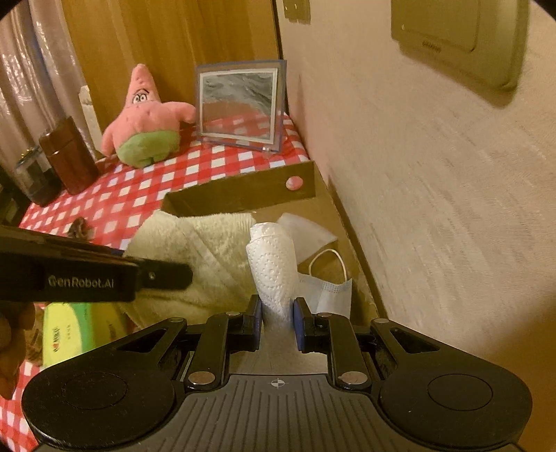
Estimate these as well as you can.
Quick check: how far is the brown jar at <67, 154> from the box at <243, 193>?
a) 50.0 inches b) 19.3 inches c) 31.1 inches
b
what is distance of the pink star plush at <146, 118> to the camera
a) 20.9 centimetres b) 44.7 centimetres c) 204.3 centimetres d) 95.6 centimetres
b
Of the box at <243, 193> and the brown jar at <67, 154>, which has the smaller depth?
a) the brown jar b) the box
b
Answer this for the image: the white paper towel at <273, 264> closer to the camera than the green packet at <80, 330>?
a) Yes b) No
a
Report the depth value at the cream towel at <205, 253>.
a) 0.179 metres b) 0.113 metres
a
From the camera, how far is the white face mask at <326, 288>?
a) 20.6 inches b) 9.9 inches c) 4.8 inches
b
